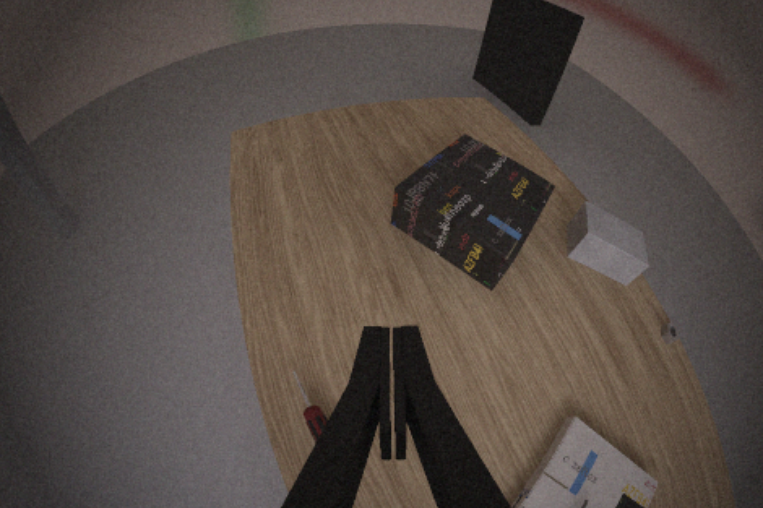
Input: For the fingers to point straight at the nut at (666, 333), how much horizontal and vertical travel is needed?
(a) 35.7 cm left; 13.8 cm down (b) 35.7 cm left; 13.8 cm up (c) 35.7 cm right; 13.8 cm down (d) 35.7 cm right; 13.8 cm up
Output: (c) 35.7 cm right; 13.8 cm down
Input: With 30 cm more along my pointing direction, would I still be short of the nut at (666, 333)?
(a) No (b) Yes
Output: (a) No
Input: For the fingers to point straight at pixel (656, 456), how much horizontal and vertical travel is needed?
(a) 29.6 cm left; 22.3 cm down (b) 29.6 cm left; 22.3 cm up (c) 29.6 cm right; 22.3 cm up (d) 29.6 cm right; 22.3 cm down
Output: (d) 29.6 cm right; 22.3 cm down
Input: can u tell if the box at (471, 208) is left or right of gripper
(a) left (b) right
Output: (b) right
Input: What is the Euclidean distance from the gripper fingertips to the box at (606, 244)?
(a) 16.2 cm (b) 32.5 cm
Output: (b) 32.5 cm
Input: how far left-right is pixel (486, 385) relative to the hand
(a) 8.4 cm left (b) 8.4 cm right
Output: (b) 8.4 cm right
Input: Which way, and how far, should the hand shift sideways to be centered on pixel (512, 463)?
(a) 10.2 cm left (b) 10.2 cm right
Output: (b) 10.2 cm right
Input: How far in front of the end effector tip, along its axis, is the box at (471, 208)?
(a) 20.8 cm (b) 33.5 cm
Output: (a) 20.8 cm
